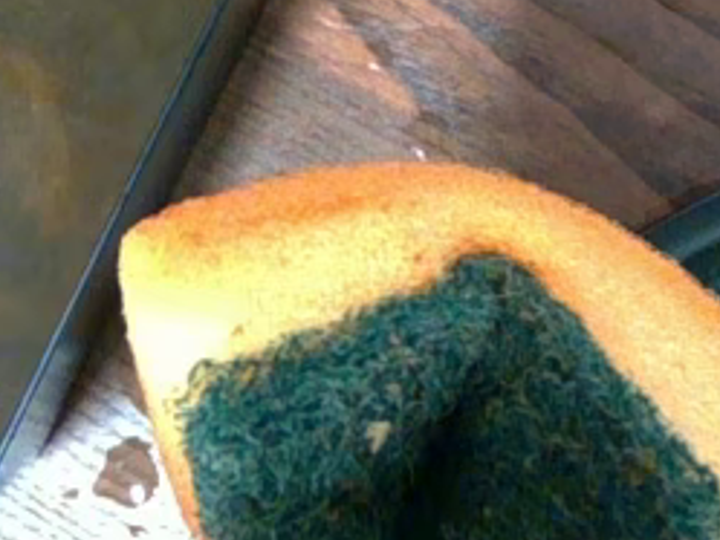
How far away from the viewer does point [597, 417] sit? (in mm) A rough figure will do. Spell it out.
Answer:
sixty-nine millimetres
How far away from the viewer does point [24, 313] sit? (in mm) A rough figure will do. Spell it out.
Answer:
one hundred ninety-six millimetres
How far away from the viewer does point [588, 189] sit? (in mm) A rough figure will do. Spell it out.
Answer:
one hundred eighty-five millimetres
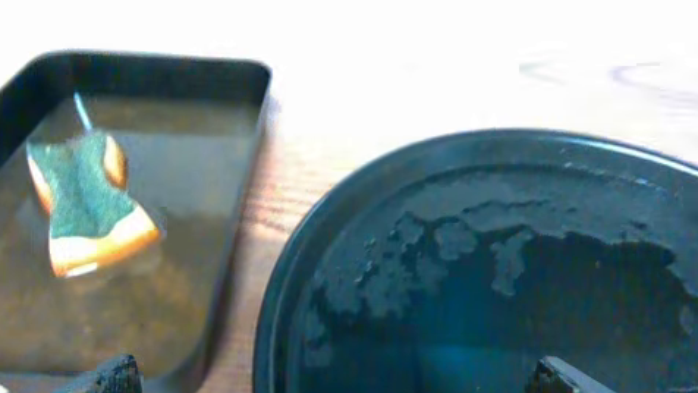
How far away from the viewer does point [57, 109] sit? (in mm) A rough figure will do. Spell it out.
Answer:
three hundred seventy-six millimetres
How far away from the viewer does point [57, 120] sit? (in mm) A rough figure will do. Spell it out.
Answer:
three hundred sixty-five millimetres
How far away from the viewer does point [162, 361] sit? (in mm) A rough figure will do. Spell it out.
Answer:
two hundred twenty-seven millimetres
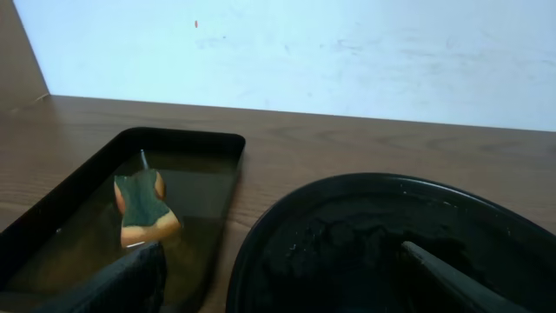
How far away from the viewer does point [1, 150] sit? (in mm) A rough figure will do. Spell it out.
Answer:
four hundred thirty-four millimetres
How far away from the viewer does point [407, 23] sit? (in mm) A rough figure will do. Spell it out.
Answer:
five hundred seventeen millimetres
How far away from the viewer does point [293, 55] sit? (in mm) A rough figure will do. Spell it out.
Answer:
five hundred fifty-nine millimetres
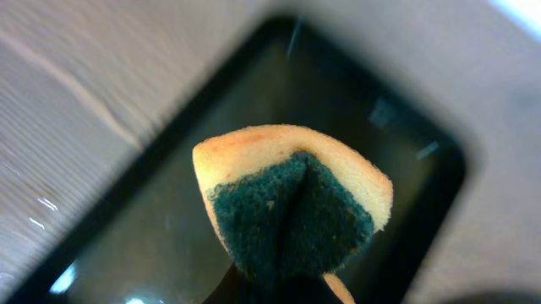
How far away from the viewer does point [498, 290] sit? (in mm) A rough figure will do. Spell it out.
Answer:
two hundred thirty millimetres
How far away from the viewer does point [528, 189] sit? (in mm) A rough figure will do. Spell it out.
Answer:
two hundred fifty-six millimetres
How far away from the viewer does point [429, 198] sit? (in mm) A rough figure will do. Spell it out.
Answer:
two hundred thirty-two millimetres
